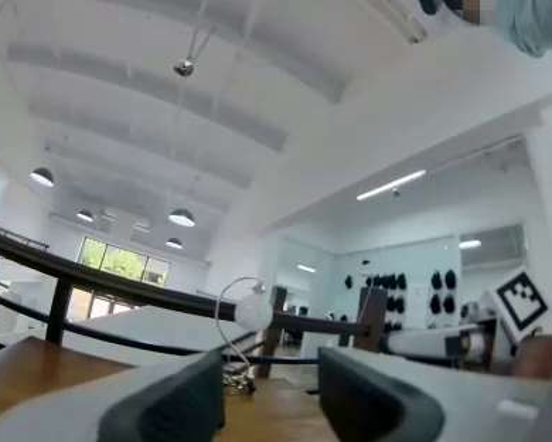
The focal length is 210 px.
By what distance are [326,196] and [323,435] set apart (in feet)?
6.808

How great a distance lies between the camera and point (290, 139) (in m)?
3.730

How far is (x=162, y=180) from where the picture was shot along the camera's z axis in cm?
497.7

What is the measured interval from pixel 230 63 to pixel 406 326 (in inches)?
177.78

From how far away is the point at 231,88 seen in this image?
293.6 cm

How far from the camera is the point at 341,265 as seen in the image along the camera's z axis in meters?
4.415

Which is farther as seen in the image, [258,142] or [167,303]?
[258,142]

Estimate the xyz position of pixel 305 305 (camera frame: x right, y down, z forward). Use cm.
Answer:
(64.4, 180.9, 436.6)

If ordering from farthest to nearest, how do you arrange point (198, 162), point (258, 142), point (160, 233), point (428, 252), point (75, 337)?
point (160, 233)
point (198, 162)
point (258, 142)
point (428, 252)
point (75, 337)

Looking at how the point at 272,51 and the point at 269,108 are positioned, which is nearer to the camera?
the point at 272,51

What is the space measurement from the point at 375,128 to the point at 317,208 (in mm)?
1105

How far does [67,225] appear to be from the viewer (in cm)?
442.0

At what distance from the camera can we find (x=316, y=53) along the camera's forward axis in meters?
2.296

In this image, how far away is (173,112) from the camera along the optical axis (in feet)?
11.009

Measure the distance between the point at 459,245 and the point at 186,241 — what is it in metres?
6.204

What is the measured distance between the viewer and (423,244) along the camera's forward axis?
9.945 ft

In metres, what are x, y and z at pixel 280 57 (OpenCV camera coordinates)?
(0.081, -2.009, 2.335)

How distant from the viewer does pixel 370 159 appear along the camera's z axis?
1830 millimetres

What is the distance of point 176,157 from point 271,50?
9.703ft

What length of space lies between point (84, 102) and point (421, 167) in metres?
5.223

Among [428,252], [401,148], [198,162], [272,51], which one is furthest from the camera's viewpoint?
[198,162]

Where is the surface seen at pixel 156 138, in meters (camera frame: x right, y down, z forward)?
(-2.414, -1.757, 3.938)

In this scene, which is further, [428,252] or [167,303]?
[428,252]
